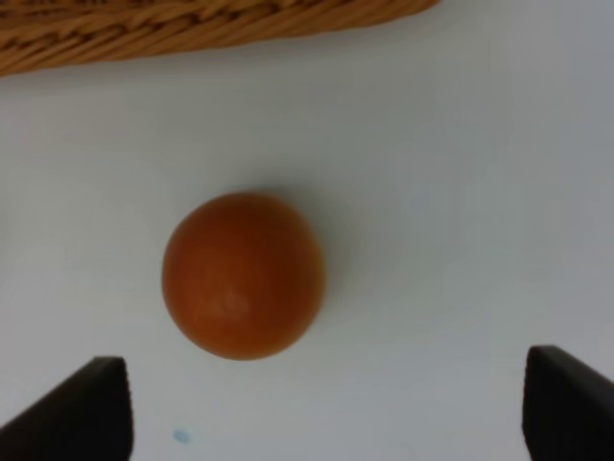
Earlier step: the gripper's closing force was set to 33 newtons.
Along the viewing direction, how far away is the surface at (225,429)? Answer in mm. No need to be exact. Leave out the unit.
264
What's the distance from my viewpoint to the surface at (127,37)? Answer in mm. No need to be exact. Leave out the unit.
207
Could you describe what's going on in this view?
A round, reddish-orange, fruit-like object sits on a pale surface. The brown woven edge of what looks like a basket shows at the top, and two dark gripper tips poke in at the bottom corners.
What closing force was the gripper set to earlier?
33 newtons
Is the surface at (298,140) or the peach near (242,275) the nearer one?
peach near (242,275)
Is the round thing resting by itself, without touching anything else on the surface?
Yes, it's by itself.
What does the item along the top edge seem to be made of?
It seems to be made of woven wicker or a similar braided material.
